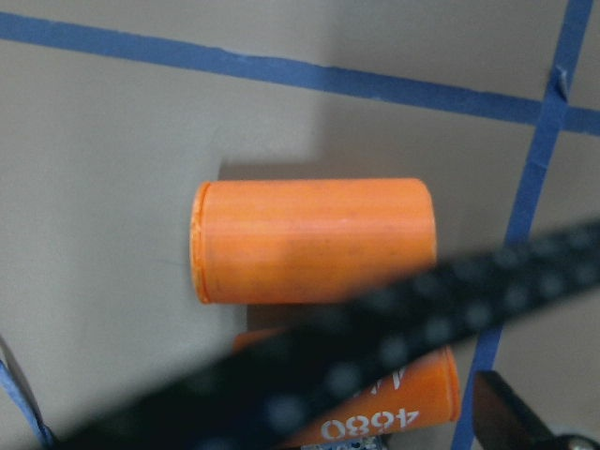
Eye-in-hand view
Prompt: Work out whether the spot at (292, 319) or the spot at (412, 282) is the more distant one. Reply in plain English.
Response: Probably the spot at (292, 319).

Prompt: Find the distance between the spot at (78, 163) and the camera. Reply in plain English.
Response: Roughly 182 mm.

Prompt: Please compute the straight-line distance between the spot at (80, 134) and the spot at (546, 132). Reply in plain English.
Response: About 193 mm, straight-line.

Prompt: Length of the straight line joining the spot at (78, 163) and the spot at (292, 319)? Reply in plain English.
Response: Close to 113 mm.

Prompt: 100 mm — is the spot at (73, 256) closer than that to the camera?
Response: no

